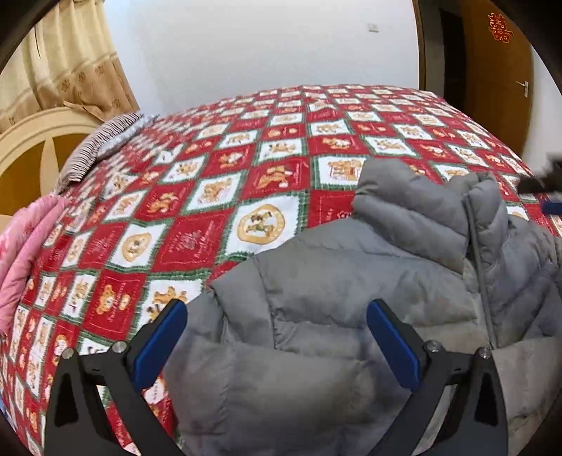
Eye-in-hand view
depth of point column 352, row 179 - 24.8 centimeters
depth to point column 397, row 148 - 29.5 centimeters
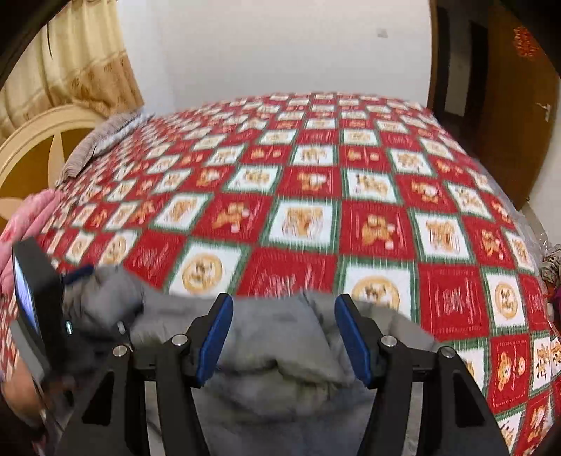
depth of point column 353, row 346 - 7.5 centimeters
depth to point column 330, row 207 - 28.1 centimeters
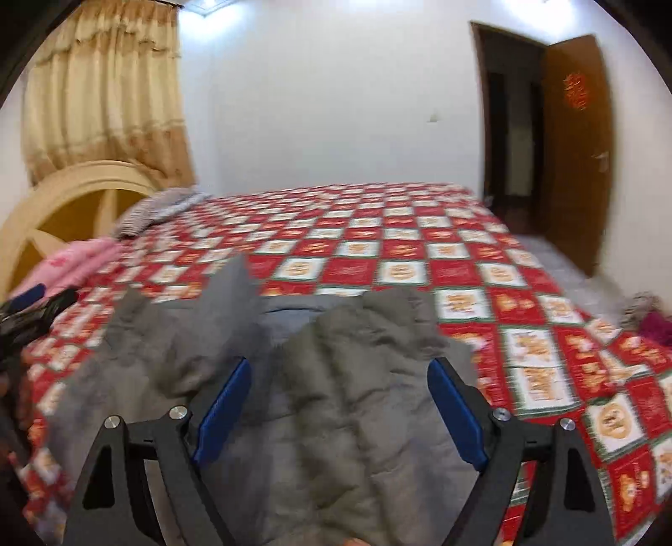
depth of point column 274, row 89 - 169.9 centimeters
depth to point column 496, row 258 - 45.3 centimeters
